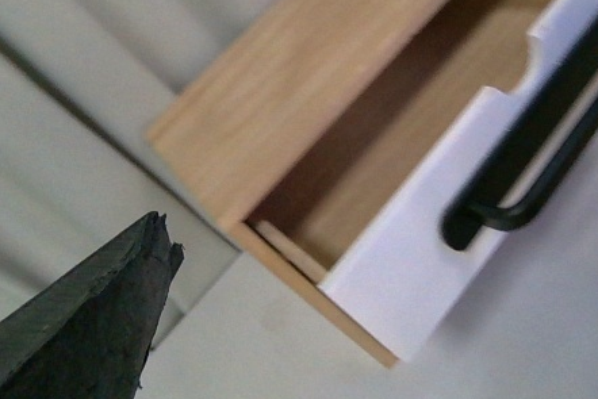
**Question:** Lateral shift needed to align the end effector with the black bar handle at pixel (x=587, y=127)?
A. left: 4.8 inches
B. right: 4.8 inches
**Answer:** B.

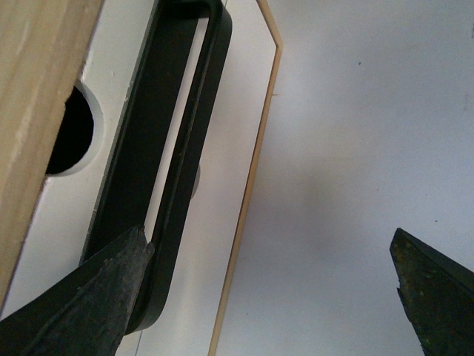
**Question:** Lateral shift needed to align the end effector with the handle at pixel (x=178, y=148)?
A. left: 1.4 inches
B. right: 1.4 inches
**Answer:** A.

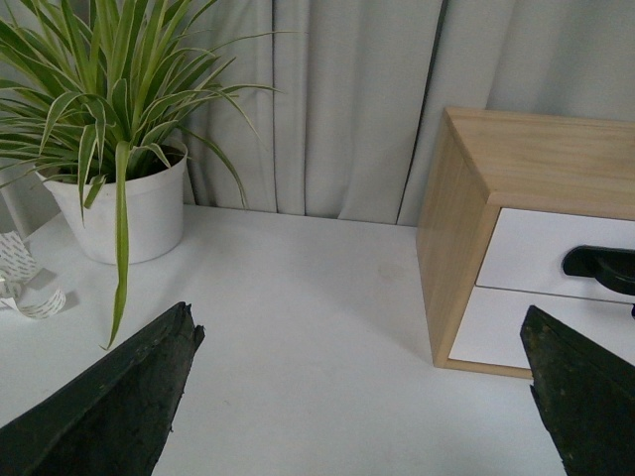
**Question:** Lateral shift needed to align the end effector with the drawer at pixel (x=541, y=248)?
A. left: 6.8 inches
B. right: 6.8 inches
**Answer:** B.

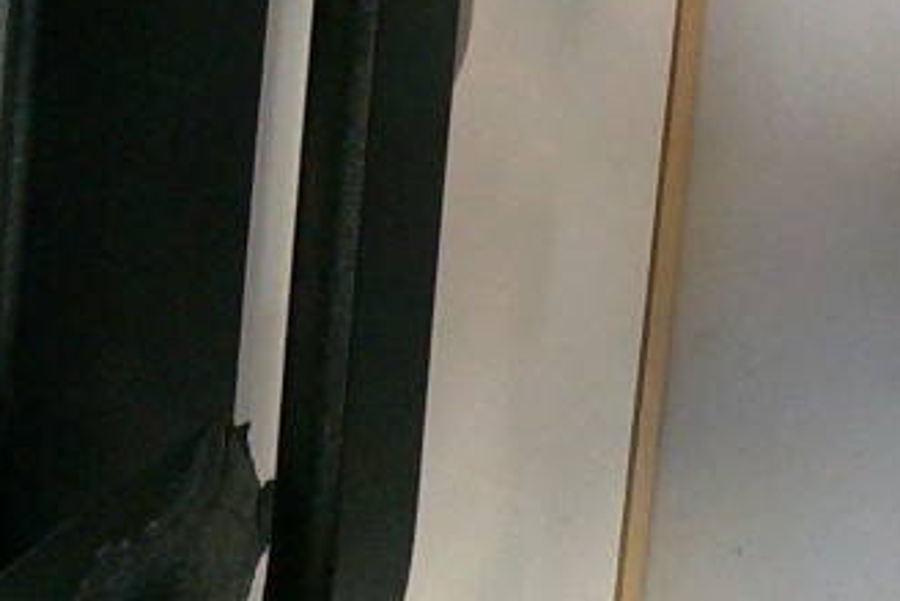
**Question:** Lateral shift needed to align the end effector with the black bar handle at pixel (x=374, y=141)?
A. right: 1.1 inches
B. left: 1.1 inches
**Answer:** B.

